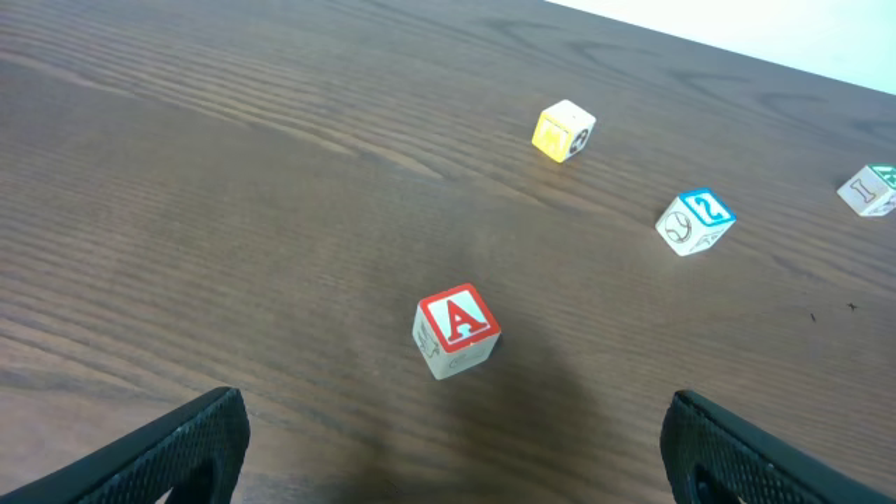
**Question:** How far is the yellow block from the end effector fingertips in millimeters?
**Answer:** Roughly 278 mm.

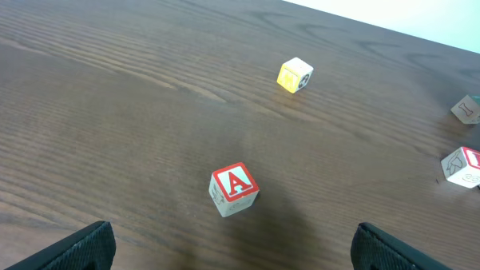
**Question:** How far is the red-and-white block @ (464, 162) from the end effector fingertips in millimeters?
**Answer:** Roughly 312 mm.

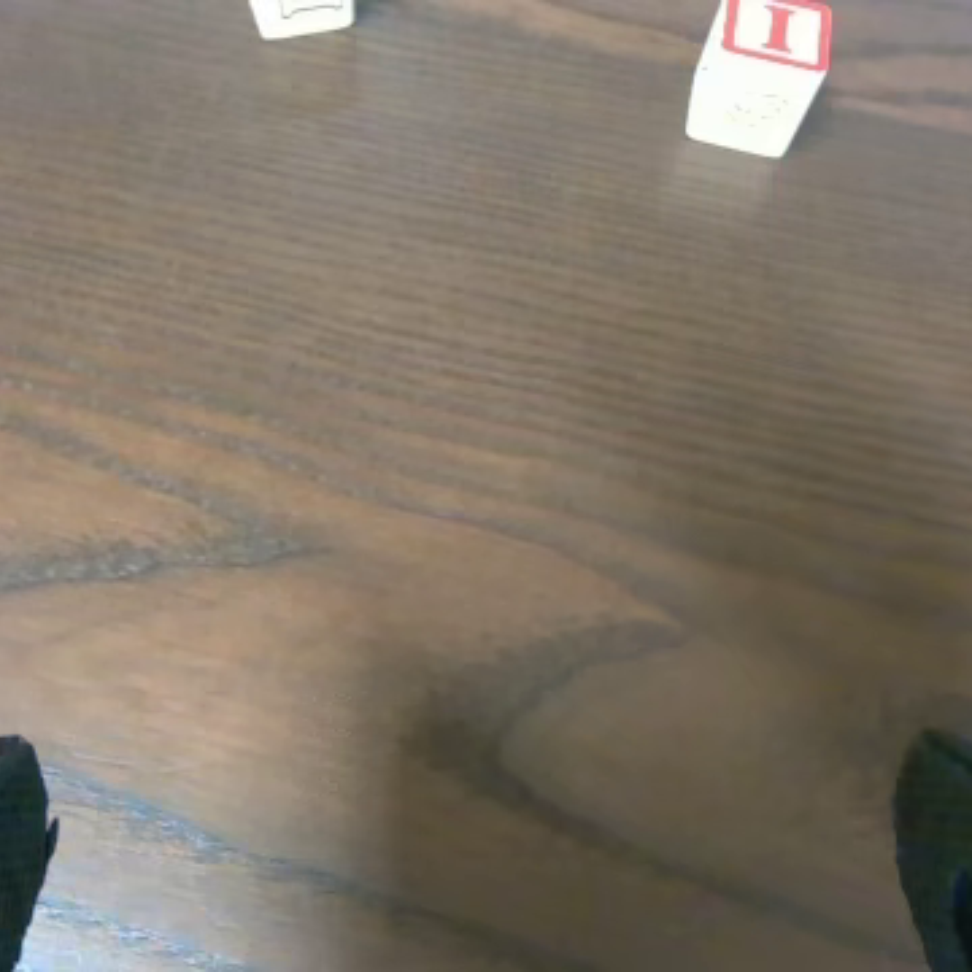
**Question:** How far is the block @ (768, 49) from the end effector fingertips in millimeters?
**Answer:** Roughly 219 mm.

